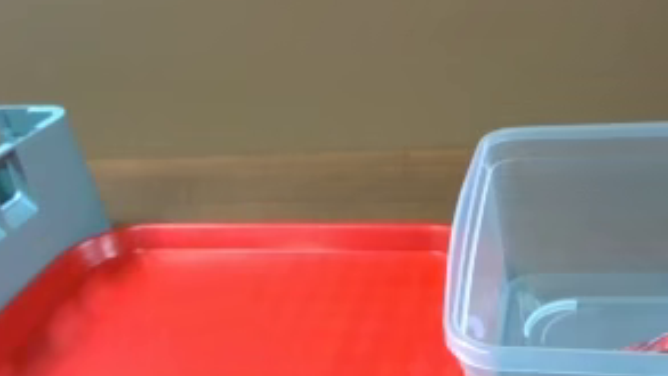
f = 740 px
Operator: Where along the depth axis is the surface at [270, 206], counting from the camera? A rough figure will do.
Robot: 0.58 m.
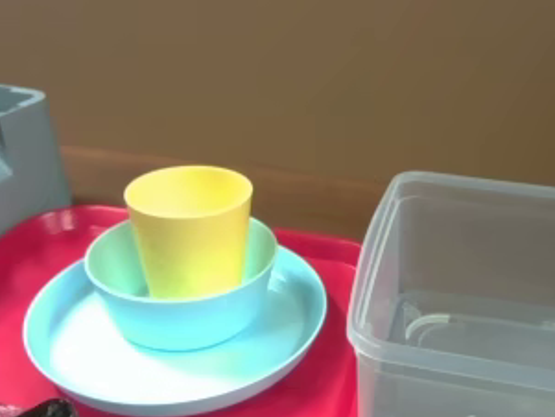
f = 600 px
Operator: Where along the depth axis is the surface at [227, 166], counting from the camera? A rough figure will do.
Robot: 0.66 m.
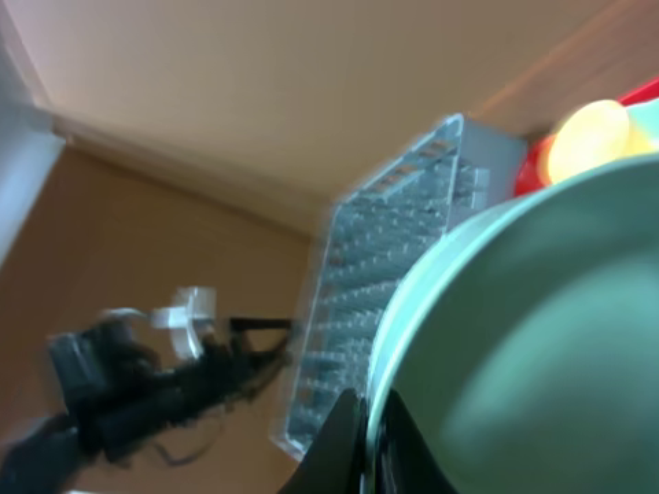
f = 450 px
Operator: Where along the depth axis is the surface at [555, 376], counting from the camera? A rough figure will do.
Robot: 0.12 m.
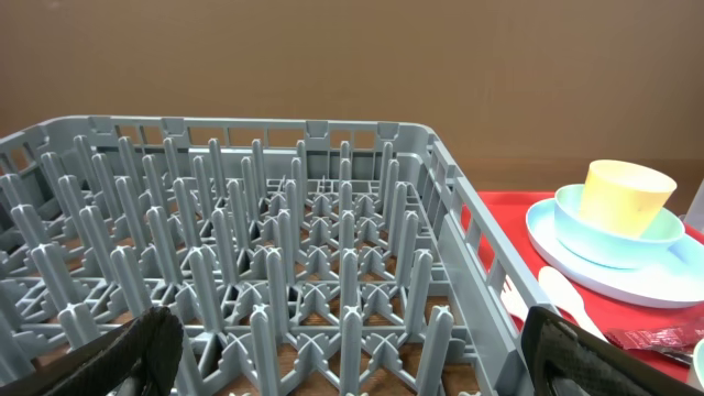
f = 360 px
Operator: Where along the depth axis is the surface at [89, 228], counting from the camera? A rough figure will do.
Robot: 0.28 m.
